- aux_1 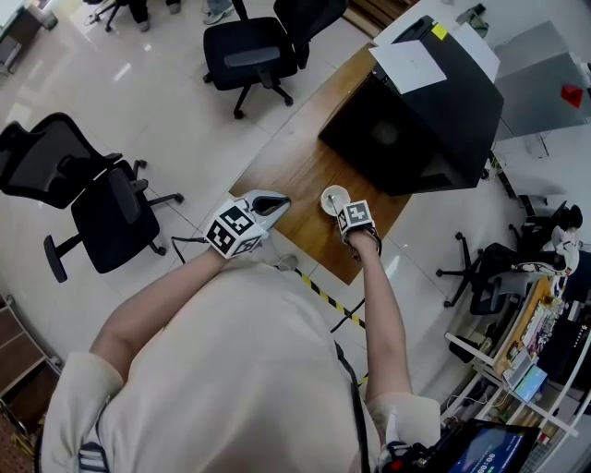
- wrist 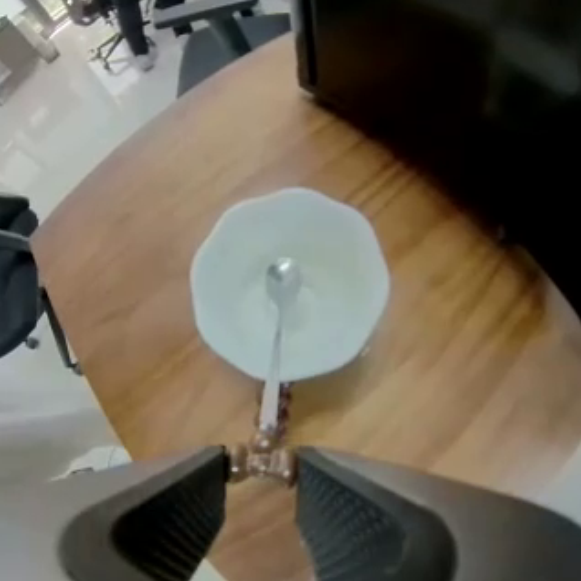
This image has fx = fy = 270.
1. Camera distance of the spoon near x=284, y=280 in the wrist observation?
Roughly 14.6 centimeters from the viewpoint.
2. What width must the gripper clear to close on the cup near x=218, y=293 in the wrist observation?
Looks like 10.3 centimeters.
